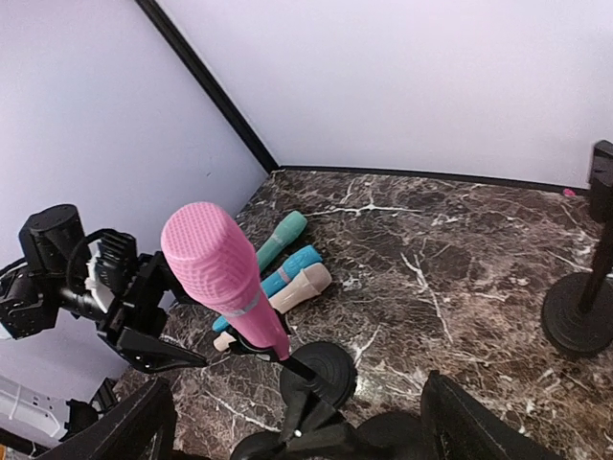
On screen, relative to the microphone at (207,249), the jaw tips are lower.
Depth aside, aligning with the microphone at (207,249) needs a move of 41 mm left and 17 mm up.
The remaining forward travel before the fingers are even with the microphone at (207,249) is 64 mm.
